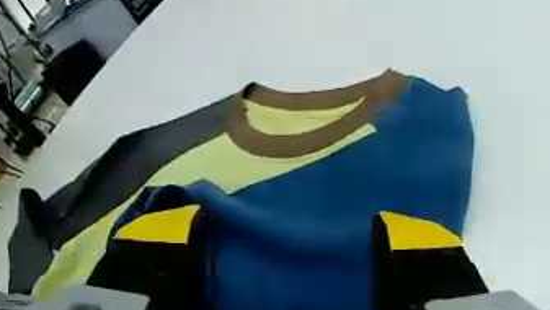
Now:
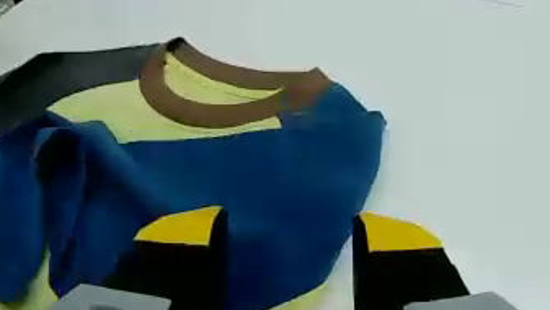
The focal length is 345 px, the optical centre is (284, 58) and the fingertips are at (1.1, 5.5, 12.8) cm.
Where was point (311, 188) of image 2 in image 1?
[420, 176]
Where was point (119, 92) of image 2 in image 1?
[211, 148]
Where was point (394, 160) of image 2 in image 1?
[489, 131]
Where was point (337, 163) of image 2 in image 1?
[434, 149]
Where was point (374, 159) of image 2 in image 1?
[468, 133]
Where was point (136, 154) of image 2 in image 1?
[247, 199]
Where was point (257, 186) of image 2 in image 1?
[367, 194]
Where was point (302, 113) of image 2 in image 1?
[387, 113]
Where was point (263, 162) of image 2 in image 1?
[366, 169]
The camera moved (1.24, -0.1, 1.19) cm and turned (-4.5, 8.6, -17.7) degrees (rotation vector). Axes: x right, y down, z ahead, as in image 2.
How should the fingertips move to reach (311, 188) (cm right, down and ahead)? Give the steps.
Match in image 1: (420, 176)
Lens distortion: too large to triangulate
Estimated depth ≈ 15.2 cm
Right of the camera ≈ 1.3 cm
Down from the camera ≈ 6.1 cm
From the fingertips = (right, down, depth) − fingertips = (1.3, 6.1, 15.2) − (1.1, 5.5, 12.8) = (0.2, 0.6, 2.4) cm
Between the fingers? no
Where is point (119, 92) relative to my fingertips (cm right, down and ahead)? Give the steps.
Match in image 1: (211, 148)
Lens distortion: too large to triangulate
Estimated depth ≈ 23.2 cm
Right of the camera ≈ -12.1 cm
Down from the camera ≈ 2.5 cm
From the fingertips = (right, down, depth) − fingertips = (-12.1, 2.5, 23.2) − (1.1, 5.5, 12.8) = (-13.2, -3.0, 10.4) cm
Between the fingers? no
